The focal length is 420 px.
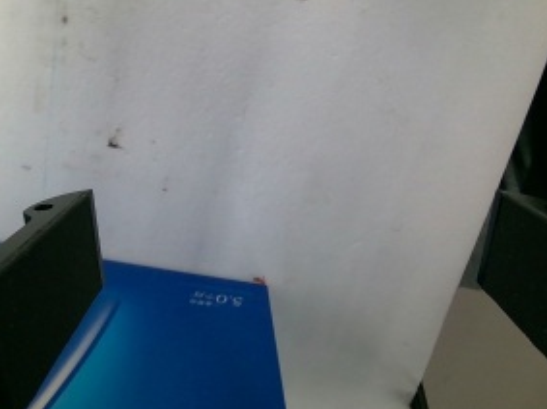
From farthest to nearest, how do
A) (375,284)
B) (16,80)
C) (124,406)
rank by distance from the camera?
(375,284) → (16,80) → (124,406)

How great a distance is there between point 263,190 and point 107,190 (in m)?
0.103

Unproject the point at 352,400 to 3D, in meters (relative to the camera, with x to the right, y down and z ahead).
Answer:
(0.064, 0.159, 0.343)

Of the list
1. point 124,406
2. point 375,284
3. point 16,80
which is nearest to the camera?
point 124,406

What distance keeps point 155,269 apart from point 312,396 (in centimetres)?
16.5

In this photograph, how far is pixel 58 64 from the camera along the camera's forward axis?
0.240 meters

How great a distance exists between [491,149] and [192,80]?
202 millimetres

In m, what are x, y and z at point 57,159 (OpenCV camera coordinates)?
(-0.138, -0.029, 0.258)

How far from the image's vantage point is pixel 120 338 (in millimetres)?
208

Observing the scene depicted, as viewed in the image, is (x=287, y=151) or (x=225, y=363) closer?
(x=225, y=363)

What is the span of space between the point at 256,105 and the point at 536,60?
17.9 centimetres

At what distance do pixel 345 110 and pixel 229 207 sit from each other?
9.8 cm

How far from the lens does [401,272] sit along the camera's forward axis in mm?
309

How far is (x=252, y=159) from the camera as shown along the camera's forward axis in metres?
0.271

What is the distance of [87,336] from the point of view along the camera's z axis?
20.3 centimetres

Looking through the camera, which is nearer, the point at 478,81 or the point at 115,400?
the point at 115,400

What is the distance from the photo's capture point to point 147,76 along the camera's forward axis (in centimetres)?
24.8

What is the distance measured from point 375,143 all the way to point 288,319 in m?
0.141

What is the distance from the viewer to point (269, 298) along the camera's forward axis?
0.305 m

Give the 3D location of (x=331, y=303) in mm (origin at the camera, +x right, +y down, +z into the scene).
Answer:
(42, 73, 311)

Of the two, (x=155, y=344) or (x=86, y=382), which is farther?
(x=155, y=344)

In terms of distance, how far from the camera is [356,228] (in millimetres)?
294

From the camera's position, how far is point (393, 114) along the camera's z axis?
271mm
